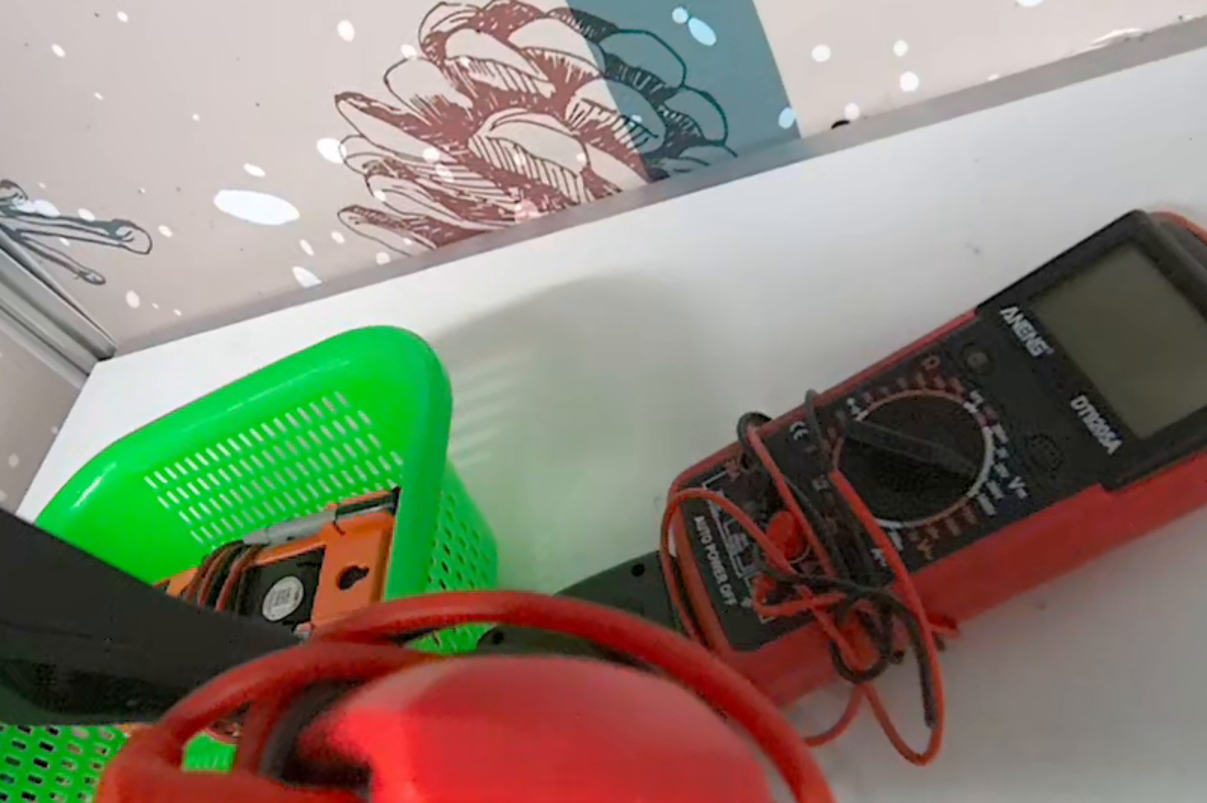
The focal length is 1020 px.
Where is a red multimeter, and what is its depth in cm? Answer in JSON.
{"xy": [1130, 387], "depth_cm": 29.6}
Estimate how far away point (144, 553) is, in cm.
52.9
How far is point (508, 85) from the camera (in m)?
0.565
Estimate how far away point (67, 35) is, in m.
0.634
